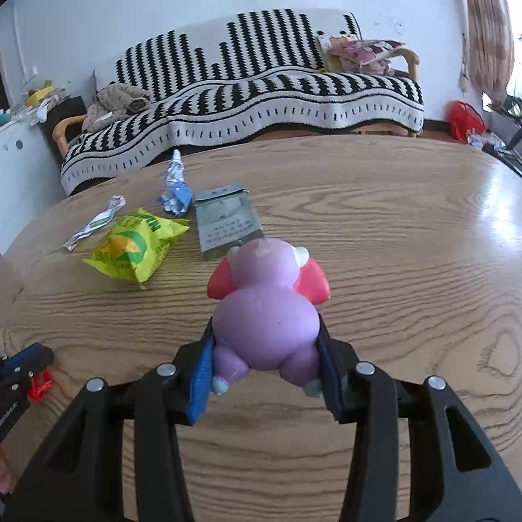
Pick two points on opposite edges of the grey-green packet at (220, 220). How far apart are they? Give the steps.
Real size ≈ 5.7 cm
Edges: (197, 229), (253, 208)
Size in pixels = √((253 − 197)² + (229 − 208)²) = 60 px
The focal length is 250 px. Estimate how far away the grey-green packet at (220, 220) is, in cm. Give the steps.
Distance from the camera = focal length × real size ÷ size in pixels = 250 × 5.7 ÷ 60 = 23.8 cm
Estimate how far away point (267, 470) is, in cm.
10.0
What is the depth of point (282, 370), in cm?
10.0
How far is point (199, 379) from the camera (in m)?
0.083
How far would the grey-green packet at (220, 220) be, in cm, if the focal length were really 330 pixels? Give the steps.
Distance from the camera = focal length × real size ÷ size in pixels = 330 × 5.7 ÷ 60 = 31.4 cm
